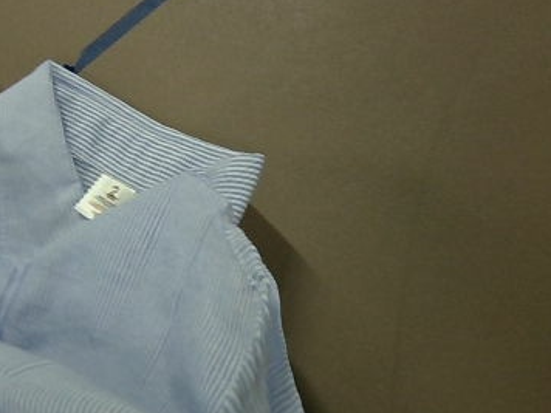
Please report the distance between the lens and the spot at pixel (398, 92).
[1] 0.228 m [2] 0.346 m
2
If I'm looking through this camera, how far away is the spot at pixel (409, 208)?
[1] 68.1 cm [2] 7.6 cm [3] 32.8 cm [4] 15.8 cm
3
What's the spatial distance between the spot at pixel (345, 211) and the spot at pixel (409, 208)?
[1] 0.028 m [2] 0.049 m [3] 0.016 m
1
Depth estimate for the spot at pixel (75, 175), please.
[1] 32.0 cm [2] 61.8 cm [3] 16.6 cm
1
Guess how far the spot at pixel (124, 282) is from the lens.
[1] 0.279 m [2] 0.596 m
1
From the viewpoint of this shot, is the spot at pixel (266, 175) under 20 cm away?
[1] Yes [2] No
2
